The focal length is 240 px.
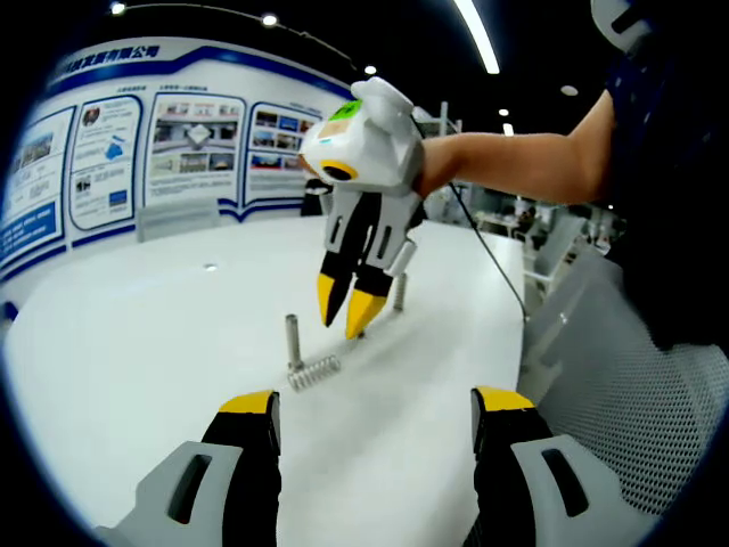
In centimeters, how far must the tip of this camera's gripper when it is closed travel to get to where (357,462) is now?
7.5

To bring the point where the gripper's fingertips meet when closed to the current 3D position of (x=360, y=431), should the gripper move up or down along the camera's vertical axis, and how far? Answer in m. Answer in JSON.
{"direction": "down", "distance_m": 0.060}

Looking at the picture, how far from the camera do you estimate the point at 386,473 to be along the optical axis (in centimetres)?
12.8

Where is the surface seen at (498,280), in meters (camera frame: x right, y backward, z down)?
(0.322, -0.552, 0.002)

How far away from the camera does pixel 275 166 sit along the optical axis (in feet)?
7.190

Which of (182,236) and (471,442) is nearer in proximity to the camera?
(471,442)

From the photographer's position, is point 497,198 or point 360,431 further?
point 497,198

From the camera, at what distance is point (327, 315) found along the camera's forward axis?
0.216m

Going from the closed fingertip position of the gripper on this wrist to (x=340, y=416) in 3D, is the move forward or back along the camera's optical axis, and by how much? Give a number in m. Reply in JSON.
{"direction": "forward", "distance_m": 0.060}

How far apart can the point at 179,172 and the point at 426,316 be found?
2.220 m

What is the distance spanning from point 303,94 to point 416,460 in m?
3.055

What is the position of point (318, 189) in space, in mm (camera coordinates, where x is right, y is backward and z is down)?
(-371, -1596, -637)

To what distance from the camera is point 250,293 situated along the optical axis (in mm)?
367

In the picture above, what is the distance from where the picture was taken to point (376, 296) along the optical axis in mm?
193

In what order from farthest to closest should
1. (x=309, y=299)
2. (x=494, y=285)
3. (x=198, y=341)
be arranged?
(x=494, y=285) → (x=309, y=299) → (x=198, y=341)

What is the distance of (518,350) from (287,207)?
2.627 meters

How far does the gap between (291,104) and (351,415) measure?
285.0 centimetres

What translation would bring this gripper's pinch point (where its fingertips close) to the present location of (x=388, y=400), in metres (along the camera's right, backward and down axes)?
(0.013, -0.083, 0.050)

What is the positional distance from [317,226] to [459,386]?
98.8 cm

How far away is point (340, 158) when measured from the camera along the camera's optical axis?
139 millimetres

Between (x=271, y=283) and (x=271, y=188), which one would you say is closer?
(x=271, y=283)

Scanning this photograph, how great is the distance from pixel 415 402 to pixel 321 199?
60.35 inches

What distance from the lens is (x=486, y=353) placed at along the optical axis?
0.270m

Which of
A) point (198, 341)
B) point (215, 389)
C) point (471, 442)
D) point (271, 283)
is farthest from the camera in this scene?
point (271, 283)

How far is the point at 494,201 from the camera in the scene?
400.0 centimetres

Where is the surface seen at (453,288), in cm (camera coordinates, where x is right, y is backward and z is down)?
(16.9, -47.1, 1.8)

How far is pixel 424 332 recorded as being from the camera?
0.313m
